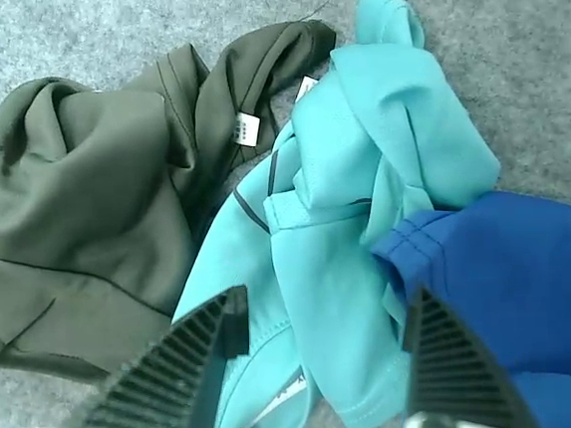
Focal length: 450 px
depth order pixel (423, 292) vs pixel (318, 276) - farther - Pixel (318, 276).
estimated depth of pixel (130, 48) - 24.3 centimeters.
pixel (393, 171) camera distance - 17.7 centimeters.
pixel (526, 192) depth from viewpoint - 22.3 centimeters.
